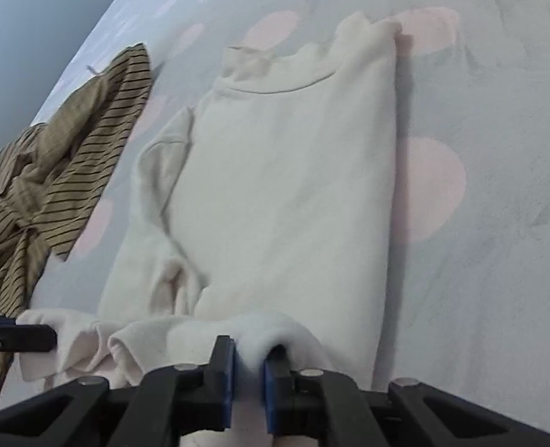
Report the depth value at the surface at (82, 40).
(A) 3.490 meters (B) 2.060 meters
(B) 2.060 meters
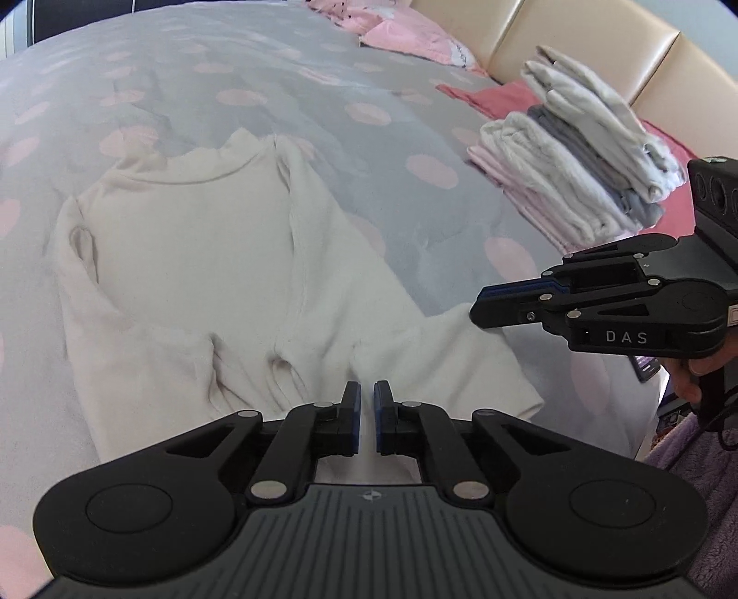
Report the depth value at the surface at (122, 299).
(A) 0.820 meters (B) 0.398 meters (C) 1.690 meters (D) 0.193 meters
(D) 0.193 meters
